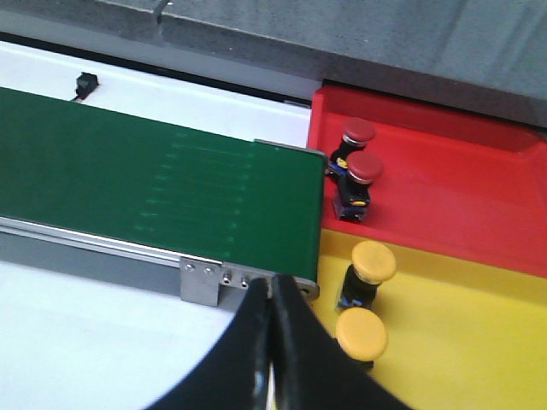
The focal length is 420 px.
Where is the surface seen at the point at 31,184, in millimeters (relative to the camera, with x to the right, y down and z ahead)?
(-201, -9, 356)

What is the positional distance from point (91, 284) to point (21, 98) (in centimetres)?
20.3

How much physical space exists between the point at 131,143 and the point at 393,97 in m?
0.35

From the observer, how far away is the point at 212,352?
0.257ft

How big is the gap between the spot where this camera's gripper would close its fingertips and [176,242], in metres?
0.24

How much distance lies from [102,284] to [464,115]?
491mm

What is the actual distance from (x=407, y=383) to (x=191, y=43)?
1.512 ft

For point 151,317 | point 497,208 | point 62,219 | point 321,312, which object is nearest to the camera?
point 62,219

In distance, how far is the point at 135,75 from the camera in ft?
1.95

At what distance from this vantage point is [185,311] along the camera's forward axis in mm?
377

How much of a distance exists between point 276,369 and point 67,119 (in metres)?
0.39

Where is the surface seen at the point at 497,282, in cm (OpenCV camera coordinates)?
(22.7, 8.7, 42.4)

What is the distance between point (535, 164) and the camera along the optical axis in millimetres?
568

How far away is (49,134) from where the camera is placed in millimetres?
398

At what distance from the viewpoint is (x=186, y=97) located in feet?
1.90

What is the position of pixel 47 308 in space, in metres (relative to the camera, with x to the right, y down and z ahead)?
(-0.190, 0.097, 0.361)

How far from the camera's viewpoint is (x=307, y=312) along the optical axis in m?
0.09

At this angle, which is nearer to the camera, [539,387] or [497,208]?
[539,387]

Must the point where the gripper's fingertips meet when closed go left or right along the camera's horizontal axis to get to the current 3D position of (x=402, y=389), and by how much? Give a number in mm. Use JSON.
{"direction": "right", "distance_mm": 108}

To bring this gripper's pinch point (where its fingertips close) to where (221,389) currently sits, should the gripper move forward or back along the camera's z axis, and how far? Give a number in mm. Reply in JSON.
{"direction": "back", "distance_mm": 50}

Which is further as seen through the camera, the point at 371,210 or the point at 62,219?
the point at 371,210

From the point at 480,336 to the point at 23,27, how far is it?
2.209 ft

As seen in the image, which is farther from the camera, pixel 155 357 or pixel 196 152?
pixel 196 152

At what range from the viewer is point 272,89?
0.60 m

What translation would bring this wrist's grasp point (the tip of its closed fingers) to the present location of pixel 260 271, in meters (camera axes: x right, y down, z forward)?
(-0.011, 0.028, 0.217)

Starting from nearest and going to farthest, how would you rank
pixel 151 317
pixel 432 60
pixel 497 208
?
pixel 151 317 → pixel 497 208 → pixel 432 60

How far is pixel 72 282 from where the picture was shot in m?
0.38
